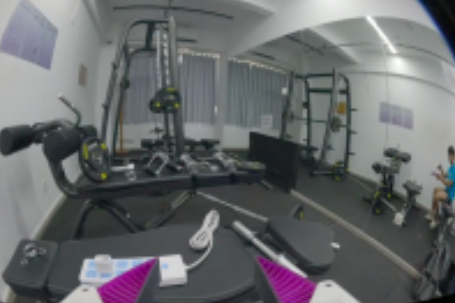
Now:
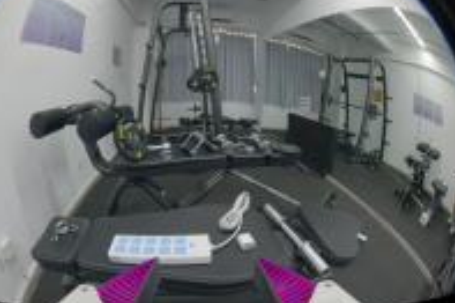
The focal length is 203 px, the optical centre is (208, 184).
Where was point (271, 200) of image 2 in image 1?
[238, 217]
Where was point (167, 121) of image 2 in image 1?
[128, 144]
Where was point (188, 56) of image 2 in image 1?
[151, 77]
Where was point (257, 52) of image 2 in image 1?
[219, 72]
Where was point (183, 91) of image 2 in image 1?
[145, 112]
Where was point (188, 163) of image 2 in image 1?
[153, 183]
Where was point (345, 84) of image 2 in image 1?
[307, 100]
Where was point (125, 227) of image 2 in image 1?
[94, 251]
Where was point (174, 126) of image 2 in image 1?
[135, 148]
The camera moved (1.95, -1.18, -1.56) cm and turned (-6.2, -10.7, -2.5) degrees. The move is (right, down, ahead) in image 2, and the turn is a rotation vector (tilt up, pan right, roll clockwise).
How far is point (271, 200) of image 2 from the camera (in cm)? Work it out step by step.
Same point in image 1: (238, 217)
Lens distortion: small
With the camera's turn undone = (238, 217) rotated by (6.2, 10.7, 2.5) degrees = (277, 198)
Parallax in x = 277 - 271 = 6 px, too small to triangulate
Depth by eye ≈ 187.2 cm
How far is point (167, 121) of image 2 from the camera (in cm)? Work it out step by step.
Same point in image 1: (128, 144)
Lens distortion: too large to triangulate
Depth by eye ≈ 460.9 cm
